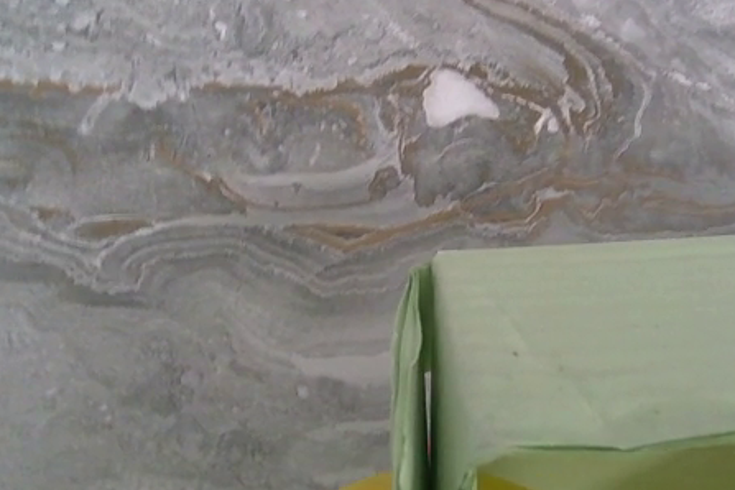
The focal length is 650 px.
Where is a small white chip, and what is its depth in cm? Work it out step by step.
Pixel: (456, 97)
Opposite edges: (423, 100), (482, 91)
Size in the image = √((482 − 423)² + (100 − 91)²) = 60 px
Real size ≈ 1.8 cm
Distance = focal length × real size ÷ size in the image = 650 × 1.8 ÷ 60 = 19.5 cm
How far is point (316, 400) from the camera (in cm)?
14.5
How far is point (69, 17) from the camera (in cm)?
15.9
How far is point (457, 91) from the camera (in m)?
0.180
